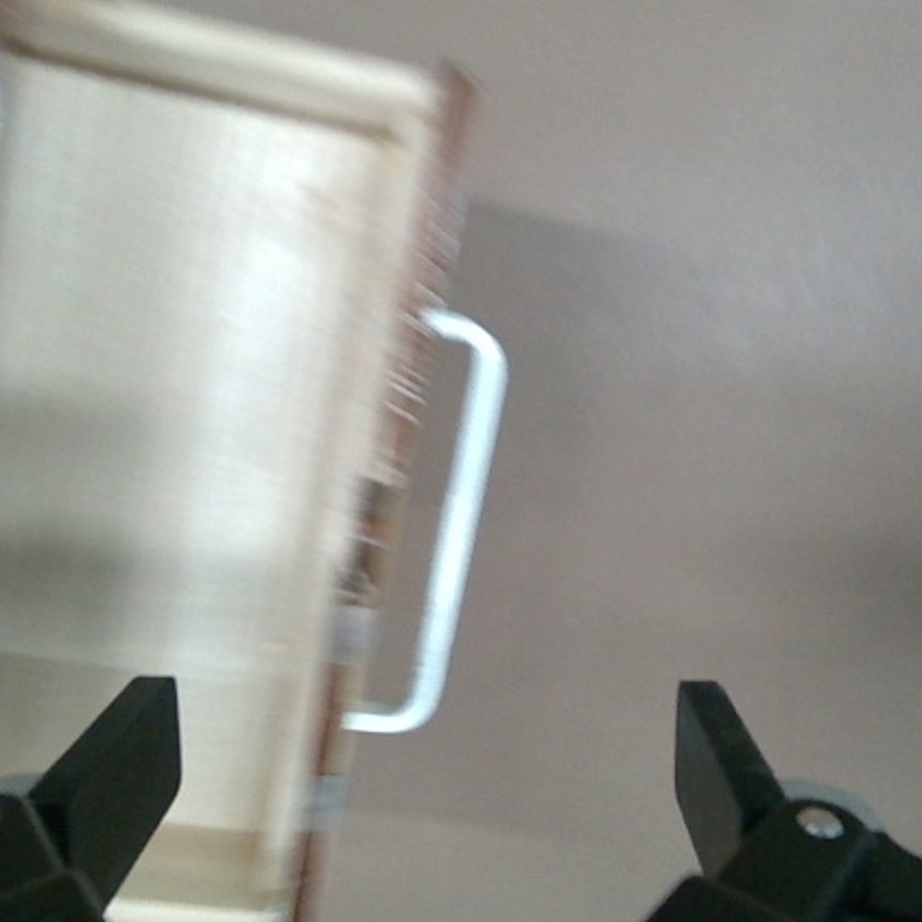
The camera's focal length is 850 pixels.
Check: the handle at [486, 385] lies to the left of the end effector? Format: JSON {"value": false}
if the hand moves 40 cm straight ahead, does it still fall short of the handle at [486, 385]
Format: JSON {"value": false}
